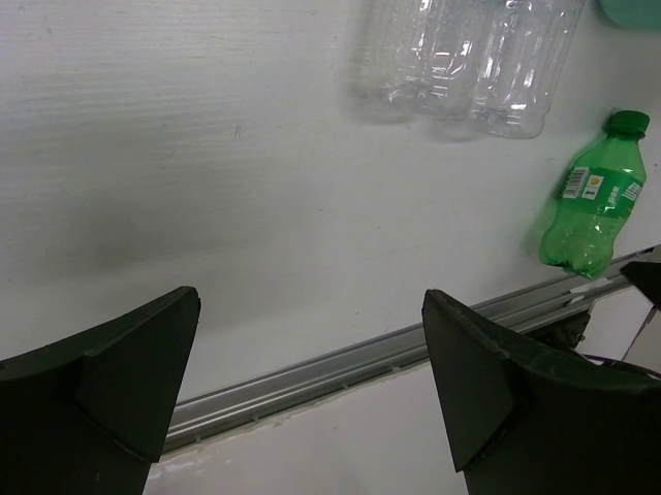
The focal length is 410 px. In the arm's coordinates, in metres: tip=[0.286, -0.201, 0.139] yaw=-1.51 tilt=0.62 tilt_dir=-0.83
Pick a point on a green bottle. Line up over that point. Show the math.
Green bottle: pixel (606, 175)
Where the gripper would land: (214, 190)
Error right in the image ≈ 0.339 m
Error up in the image ≈ -0.032 m, after correcting for the viewing angle (in raw pixels, the point is above the landing spot)
Image right, in the arm's axes = (cos(yaw), sin(yaw)) = (cos(-1.51), sin(-1.51)) = (0.061, -0.998)
Image up, in the arm's axes = (-sin(yaw), cos(yaw)) = (0.998, 0.061)
Move = error right × image right + error up × image up = 0.339 × (0.061, -0.998) + (-0.032) × (0.998, 0.061) = (-0.011, -0.340) m
New position = tip + move = (0.286, -0.201) + (-0.011, -0.340) = (0.275, -0.541) m
Length of the move = √((-0.011)² + (-0.340)²) = 0.340 m
Lined up before moving (within 0.02 m)? 0.340 ≥ 0.02, so no
